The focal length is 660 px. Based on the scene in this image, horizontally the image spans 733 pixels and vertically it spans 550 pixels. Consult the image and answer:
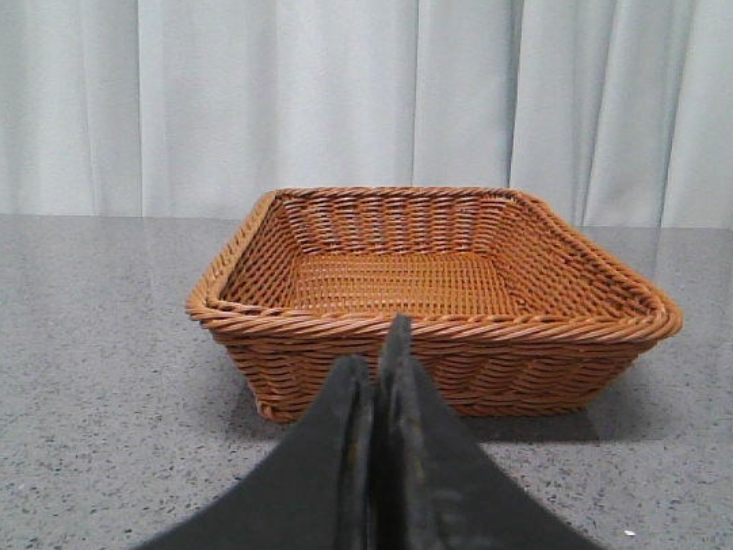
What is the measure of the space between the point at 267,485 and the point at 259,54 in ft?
2.39

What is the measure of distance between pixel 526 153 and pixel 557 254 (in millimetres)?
331

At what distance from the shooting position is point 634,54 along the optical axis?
2.435 feet

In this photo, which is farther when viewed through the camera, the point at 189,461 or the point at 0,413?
the point at 0,413

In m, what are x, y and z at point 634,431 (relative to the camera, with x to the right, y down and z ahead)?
(0.138, 0.080, 0.342)

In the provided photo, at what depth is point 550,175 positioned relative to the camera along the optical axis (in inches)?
30.66

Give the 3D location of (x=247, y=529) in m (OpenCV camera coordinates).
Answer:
(-0.011, 0.024, 0.065)

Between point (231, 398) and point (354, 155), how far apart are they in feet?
1.51

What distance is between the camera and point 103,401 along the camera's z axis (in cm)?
36.6

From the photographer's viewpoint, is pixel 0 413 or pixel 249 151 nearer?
pixel 0 413

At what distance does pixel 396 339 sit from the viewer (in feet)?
0.43

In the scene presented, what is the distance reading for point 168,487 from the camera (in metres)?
0.29

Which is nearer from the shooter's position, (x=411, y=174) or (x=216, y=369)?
(x=216, y=369)

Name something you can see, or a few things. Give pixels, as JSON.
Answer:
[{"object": "brown wicker basket", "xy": [435, 365]}]

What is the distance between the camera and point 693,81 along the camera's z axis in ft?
2.48

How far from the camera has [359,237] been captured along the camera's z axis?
0.61 metres

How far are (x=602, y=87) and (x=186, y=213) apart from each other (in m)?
0.51

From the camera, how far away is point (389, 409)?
10.4 cm
